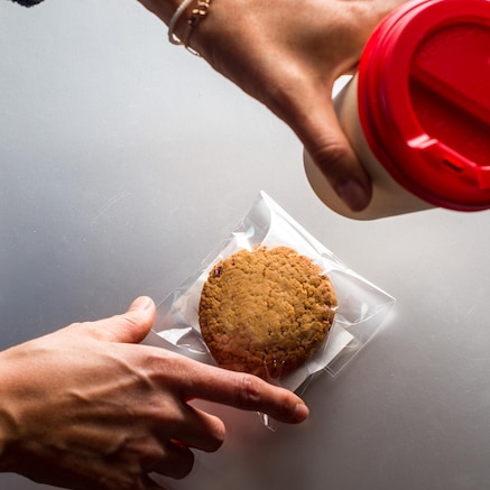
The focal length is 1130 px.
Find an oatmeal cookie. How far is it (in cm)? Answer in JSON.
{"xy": [266, 311], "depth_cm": 68.4}
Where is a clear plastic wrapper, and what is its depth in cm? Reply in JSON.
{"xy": [290, 234], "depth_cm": 71.3}
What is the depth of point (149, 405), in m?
0.655
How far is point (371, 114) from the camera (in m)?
0.523
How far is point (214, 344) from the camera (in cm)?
68.4
